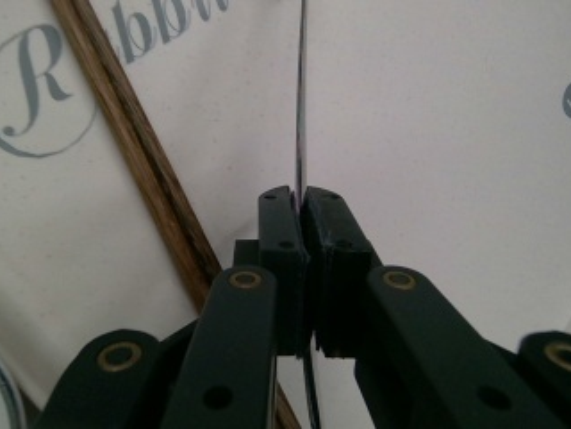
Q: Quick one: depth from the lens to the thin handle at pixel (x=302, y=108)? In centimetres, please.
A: 13.8 centimetres
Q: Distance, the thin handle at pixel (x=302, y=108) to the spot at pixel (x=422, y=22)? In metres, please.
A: 0.076 metres
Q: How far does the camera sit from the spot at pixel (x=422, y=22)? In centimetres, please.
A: 17.0 centimetres
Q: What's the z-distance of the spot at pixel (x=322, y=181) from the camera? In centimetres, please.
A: 13.9 centimetres
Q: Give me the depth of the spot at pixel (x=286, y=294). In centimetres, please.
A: 8.1 centimetres
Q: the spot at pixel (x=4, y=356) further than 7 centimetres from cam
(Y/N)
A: Y
